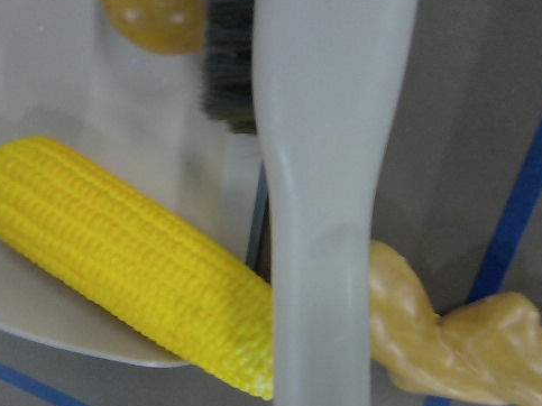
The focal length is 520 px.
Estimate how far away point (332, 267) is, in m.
0.106
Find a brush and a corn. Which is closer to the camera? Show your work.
Brush: at (330, 26), depth ≈ 10.1 cm
Corn: at (103, 238), depth ≈ 21.0 cm
Comparison: 10.1 < 21.0
Closer to the camera: brush
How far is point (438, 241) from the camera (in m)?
0.213
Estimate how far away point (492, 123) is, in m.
0.199
